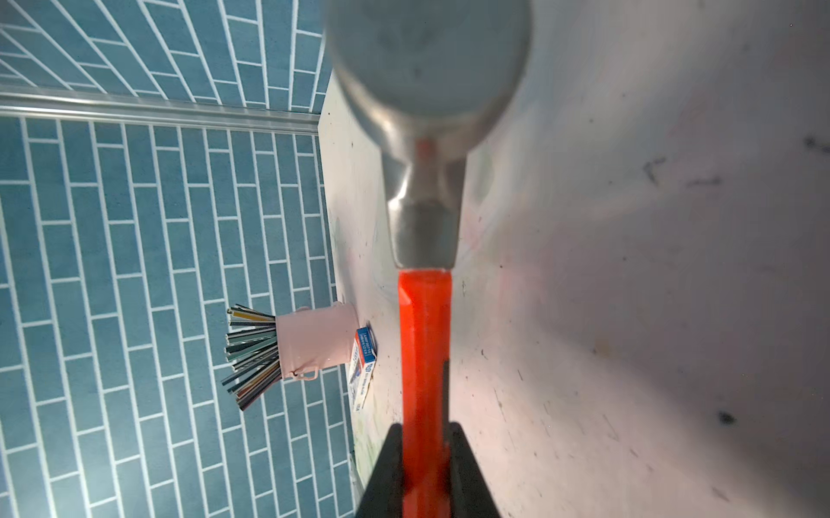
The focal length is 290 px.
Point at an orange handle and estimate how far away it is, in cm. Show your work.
Pixel: (422, 495)
Edges: (402, 393), (448, 393)
Apparent size = 448 - 402 = 46 px
Actual size: about 1.1 cm
Distance = focal length * actual size / apparent size = 290 * 1.1 / 46 = 6.9 cm
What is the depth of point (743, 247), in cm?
6.7
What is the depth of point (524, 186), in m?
0.12
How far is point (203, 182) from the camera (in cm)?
58.2
